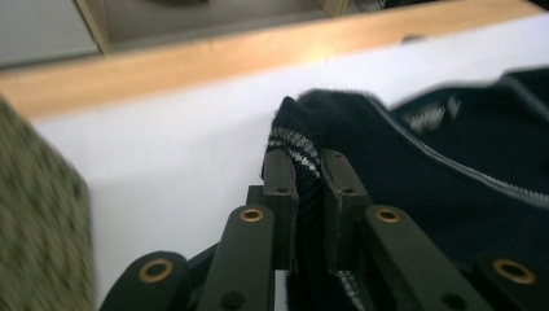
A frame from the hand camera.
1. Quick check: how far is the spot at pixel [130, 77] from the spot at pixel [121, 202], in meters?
0.151 m or so.
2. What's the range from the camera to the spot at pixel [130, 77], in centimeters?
It's roughly 27.0 cm from the lens.
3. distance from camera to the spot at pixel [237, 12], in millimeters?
Depth: 1503 mm.
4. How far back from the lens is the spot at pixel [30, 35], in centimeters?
Looks like 100.9 cm.
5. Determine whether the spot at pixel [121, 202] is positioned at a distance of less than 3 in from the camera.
no
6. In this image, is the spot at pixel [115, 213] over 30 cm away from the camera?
no
